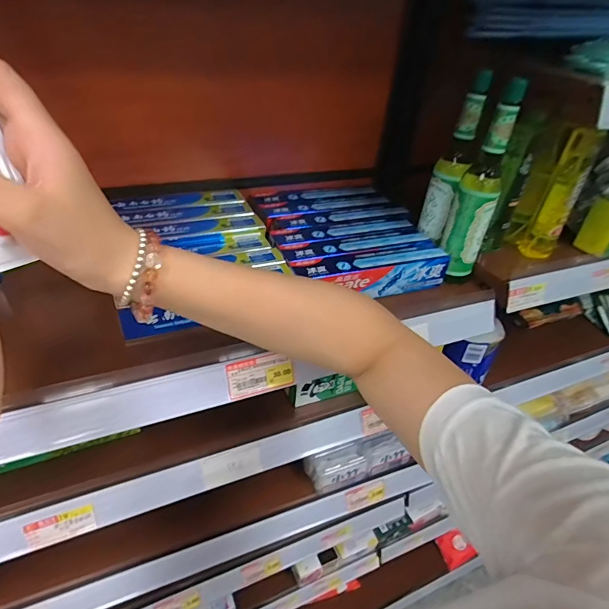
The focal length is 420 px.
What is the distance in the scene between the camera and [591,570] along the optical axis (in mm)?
191

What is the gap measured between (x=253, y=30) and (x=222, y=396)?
44.2 cm

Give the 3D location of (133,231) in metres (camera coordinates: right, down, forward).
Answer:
(-0.105, -0.045, 0.253)

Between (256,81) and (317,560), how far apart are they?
3.135 feet

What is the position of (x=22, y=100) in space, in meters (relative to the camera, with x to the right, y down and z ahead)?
(-0.144, -0.104, 0.211)

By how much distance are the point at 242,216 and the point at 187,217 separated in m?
0.07

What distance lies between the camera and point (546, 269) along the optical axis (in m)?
0.60

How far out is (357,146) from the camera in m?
0.65

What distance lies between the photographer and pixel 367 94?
60.1 cm

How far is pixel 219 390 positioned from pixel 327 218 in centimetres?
29.4

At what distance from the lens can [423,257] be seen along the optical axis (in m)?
0.52

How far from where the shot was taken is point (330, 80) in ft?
1.89

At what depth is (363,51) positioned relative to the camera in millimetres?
560

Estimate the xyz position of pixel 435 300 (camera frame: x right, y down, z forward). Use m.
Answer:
(0.178, -0.005, 0.566)

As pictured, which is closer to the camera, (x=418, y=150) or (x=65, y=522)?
(x=65, y=522)

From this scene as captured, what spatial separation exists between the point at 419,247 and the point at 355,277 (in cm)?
11.7

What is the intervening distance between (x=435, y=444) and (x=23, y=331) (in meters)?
0.49

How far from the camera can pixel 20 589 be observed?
20.52 inches

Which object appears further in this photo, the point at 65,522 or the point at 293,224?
the point at 293,224

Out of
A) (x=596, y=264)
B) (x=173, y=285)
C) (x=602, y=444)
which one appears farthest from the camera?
(x=602, y=444)

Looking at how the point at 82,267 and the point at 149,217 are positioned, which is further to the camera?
the point at 149,217

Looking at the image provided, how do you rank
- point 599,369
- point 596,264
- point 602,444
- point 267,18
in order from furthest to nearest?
point 602,444 → point 599,369 → point 596,264 → point 267,18

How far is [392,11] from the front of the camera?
20.87 inches
